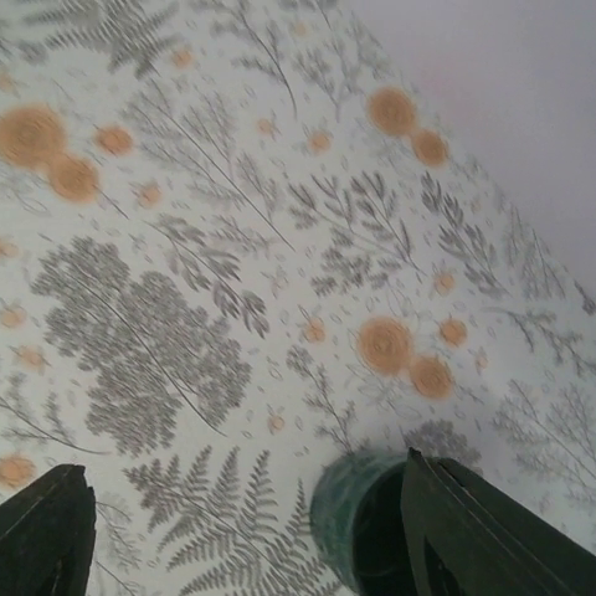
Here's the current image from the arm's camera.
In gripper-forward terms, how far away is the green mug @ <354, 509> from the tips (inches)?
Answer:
5.0
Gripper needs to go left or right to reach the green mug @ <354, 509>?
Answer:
right
